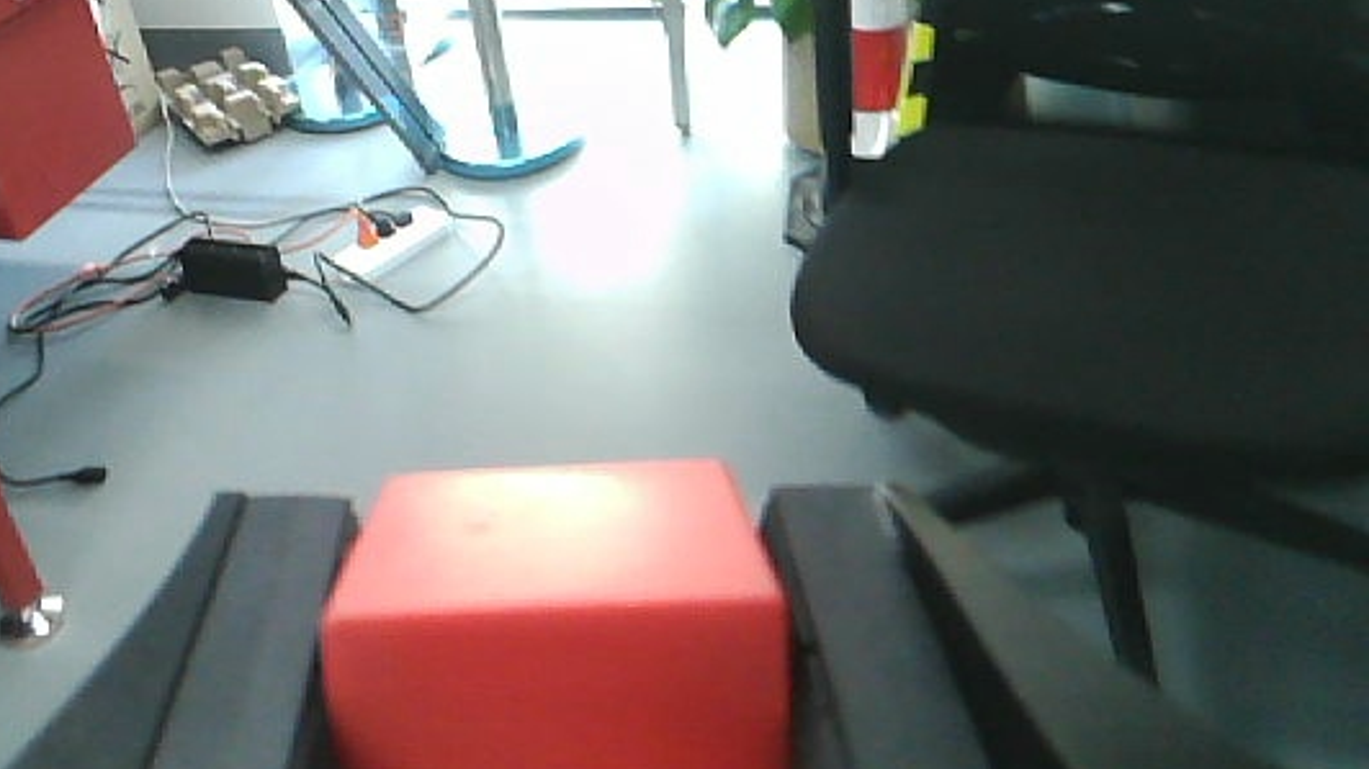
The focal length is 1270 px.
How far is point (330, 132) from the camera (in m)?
2.53
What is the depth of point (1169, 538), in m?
1.37
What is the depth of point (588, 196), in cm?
216.4
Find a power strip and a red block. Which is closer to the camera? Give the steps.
Power strip: at (428, 225), depth ≈ 214.3 cm
Red block: at (554, 641), depth ≈ 8.4 cm
Depths: 8.4 < 214.3
Closer: red block
